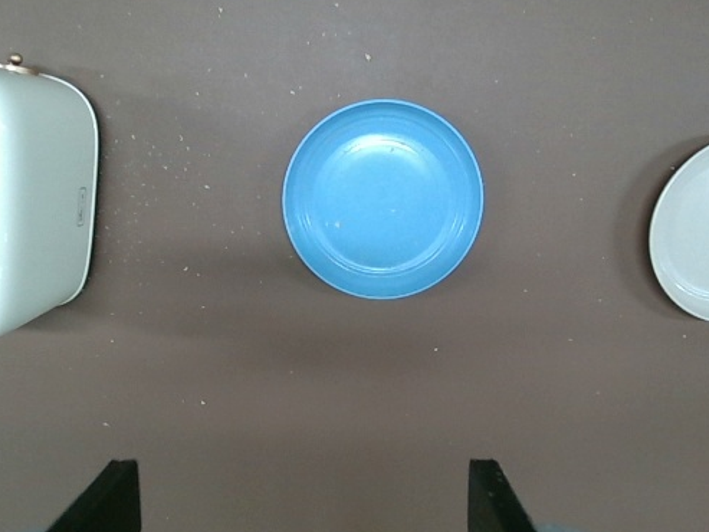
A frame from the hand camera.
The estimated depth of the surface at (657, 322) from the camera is 61.5 cm.
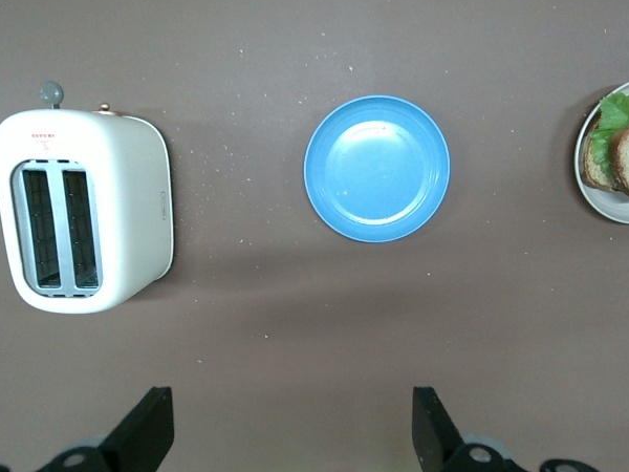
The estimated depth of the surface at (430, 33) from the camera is 54.1 cm.
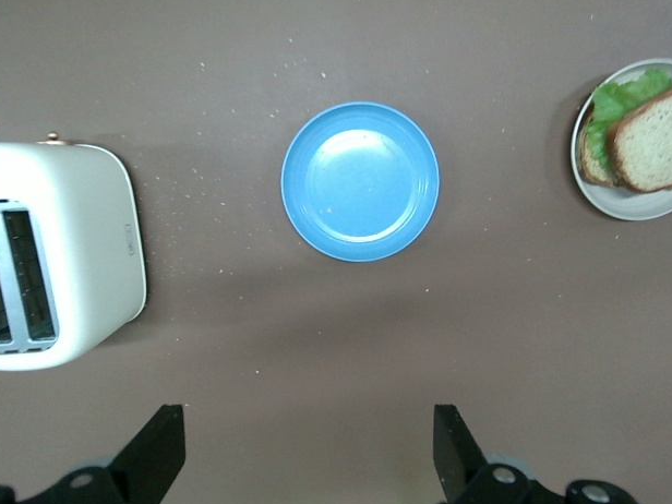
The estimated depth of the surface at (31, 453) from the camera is 61.2 cm.
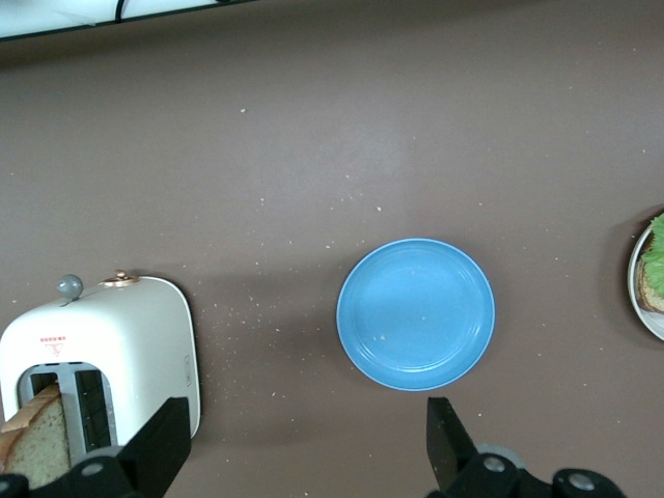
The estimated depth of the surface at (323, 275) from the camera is 52.5 cm.
